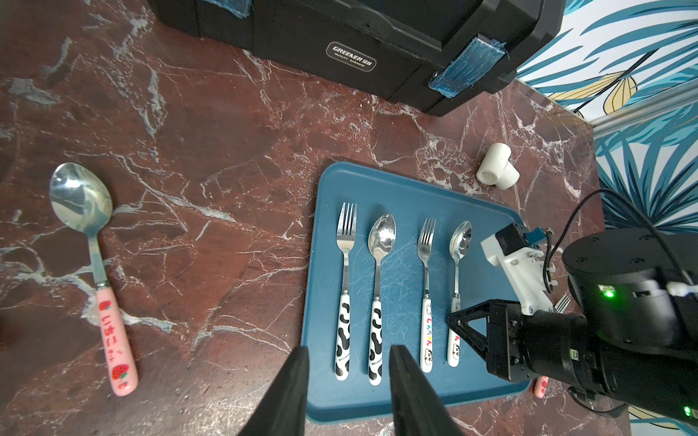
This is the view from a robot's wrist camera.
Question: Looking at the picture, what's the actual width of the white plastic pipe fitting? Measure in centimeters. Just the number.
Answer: 6.5

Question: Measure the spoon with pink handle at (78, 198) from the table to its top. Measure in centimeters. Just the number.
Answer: 2.1

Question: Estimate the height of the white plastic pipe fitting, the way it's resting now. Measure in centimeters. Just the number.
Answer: 3.7

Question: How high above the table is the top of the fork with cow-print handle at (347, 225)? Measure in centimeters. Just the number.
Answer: 1.9

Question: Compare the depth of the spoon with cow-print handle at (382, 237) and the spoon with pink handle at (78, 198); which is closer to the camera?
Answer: spoon with pink handle

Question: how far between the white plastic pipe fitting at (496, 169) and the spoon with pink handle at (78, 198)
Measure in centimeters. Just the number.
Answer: 49.7

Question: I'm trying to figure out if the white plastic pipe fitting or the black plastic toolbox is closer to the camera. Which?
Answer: black plastic toolbox

